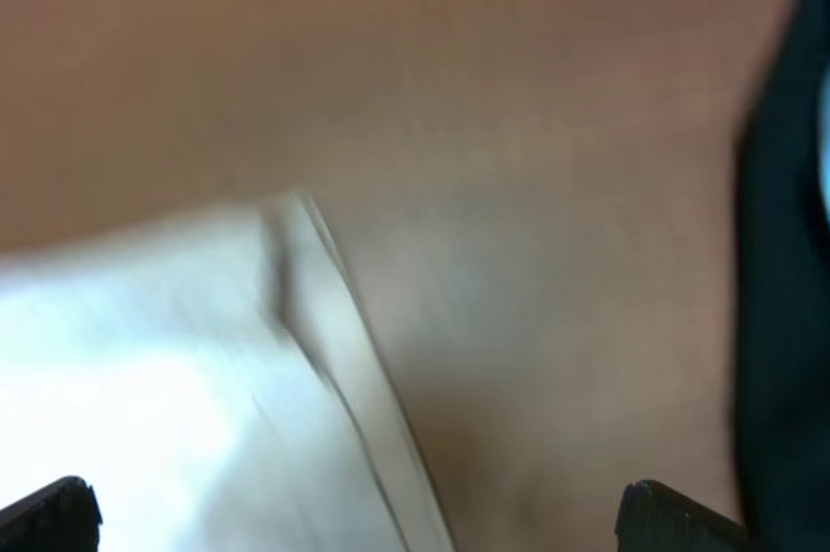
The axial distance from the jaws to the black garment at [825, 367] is 7.2cm.
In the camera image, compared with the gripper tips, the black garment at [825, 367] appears higher.
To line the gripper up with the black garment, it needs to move 14.1cm to the right.
